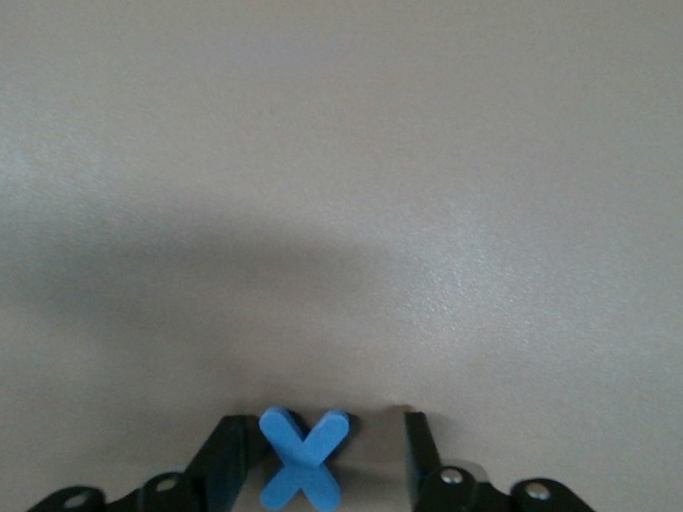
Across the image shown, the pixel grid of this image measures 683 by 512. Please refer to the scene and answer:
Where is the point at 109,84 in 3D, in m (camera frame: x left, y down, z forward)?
(0.079, -0.058, 0.159)

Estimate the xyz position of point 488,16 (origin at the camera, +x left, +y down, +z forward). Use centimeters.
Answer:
(-5.3, -8.6, 16.4)

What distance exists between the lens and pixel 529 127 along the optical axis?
163 millimetres

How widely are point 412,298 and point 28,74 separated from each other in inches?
5.92

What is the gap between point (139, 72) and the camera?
0.16 m

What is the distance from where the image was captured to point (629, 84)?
0.17m

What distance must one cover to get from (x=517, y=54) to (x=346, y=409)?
0.458ft

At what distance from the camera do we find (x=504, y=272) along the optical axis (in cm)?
16.1

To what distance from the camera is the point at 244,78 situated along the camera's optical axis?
161mm

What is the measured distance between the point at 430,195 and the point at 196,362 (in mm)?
99

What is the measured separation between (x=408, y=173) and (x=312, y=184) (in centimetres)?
3.4

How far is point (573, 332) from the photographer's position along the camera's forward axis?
162 millimetres

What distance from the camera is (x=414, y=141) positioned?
16.2 centimetres

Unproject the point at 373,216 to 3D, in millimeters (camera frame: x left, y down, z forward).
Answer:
(-11, -14, 161)

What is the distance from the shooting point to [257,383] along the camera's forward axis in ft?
0.52

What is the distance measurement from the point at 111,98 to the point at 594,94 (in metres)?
0.17

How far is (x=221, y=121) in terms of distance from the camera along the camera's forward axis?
0.525ft

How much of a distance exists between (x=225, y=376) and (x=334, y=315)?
0.04m
